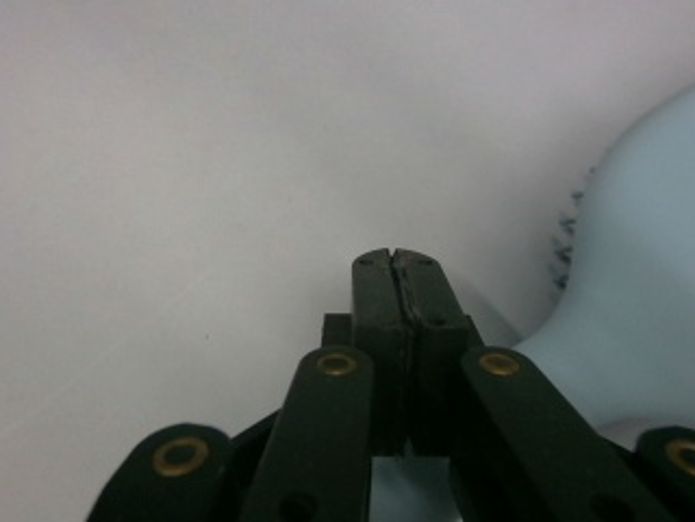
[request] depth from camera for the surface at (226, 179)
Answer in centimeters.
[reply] The surface at (226, 179) appears at a camera distance of 13 cm.
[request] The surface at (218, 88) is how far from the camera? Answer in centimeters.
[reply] The depth of the surface at (218, 88) is 14 cm.
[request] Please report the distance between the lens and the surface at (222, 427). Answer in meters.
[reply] The distance from the camera to the surface at (222, 427) is 0.12 m.
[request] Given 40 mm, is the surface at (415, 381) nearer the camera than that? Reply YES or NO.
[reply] NO
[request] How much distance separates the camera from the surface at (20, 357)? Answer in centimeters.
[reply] The surface at (20, 357) appears at a camera distance of 12 cm.
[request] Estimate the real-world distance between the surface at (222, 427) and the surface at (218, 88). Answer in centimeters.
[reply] The surface at (218, 88) lies at a distance from the surface at (222, 427) of about 10 cm.
